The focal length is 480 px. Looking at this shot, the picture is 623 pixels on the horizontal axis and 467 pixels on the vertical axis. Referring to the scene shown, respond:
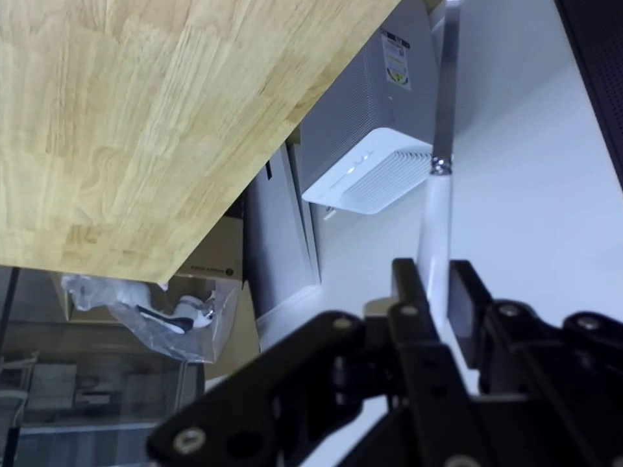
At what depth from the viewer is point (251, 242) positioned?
1.956m

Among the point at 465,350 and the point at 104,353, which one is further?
the point at 104,353

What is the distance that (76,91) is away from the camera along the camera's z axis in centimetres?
57.7

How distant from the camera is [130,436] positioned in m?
4.690

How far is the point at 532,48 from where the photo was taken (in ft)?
3.192

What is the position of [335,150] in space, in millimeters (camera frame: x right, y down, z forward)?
(55, -189, 1086)

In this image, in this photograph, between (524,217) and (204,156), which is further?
(524,217)

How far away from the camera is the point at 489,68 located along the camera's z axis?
3.490 feet

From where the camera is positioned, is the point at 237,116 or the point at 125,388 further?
the point at 125,388

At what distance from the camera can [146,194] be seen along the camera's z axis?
2.602 feet

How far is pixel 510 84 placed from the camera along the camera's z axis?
101.0cm

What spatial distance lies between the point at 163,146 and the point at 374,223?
81.7 cm

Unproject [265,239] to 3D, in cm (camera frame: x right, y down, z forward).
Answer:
(-17.7, 2.4, 186.2)

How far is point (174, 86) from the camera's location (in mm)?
570

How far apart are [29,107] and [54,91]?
0.050 metres

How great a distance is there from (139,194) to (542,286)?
0.750 m

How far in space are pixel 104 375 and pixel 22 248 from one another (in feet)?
14.630
